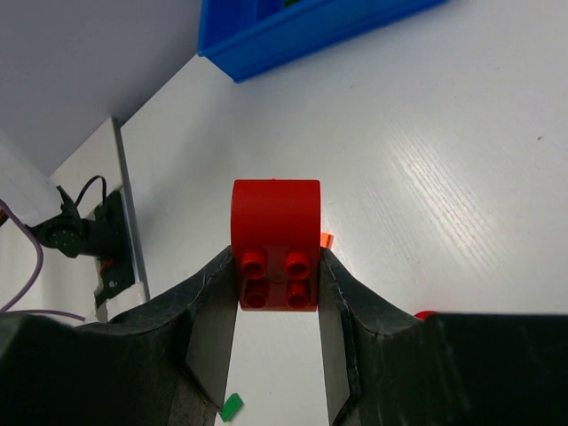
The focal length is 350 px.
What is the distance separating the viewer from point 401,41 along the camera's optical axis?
441mm

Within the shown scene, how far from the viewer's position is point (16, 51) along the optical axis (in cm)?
59.5

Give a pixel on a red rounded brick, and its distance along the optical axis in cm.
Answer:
[275, 232], 12.1 cm

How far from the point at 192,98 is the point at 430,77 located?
1.369 feet

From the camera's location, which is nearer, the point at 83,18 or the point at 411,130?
the point at 411,130

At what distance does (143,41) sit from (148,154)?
21.5 cm

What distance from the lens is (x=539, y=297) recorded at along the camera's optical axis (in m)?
0.30

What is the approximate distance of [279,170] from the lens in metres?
0.49

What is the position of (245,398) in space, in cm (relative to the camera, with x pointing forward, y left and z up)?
(42.6, 5.6, -23.0)

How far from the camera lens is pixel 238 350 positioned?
1.473 ft

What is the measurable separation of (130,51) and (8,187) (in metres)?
0.35

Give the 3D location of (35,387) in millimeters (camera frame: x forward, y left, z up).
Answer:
(35, 26, -18)

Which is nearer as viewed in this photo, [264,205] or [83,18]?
[264,205]

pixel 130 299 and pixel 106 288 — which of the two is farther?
pixel 106 288

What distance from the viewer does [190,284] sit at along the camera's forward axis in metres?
0.10

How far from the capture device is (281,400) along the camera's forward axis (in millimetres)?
401

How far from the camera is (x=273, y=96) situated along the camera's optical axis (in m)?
0.53

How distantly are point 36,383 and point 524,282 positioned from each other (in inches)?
14.46
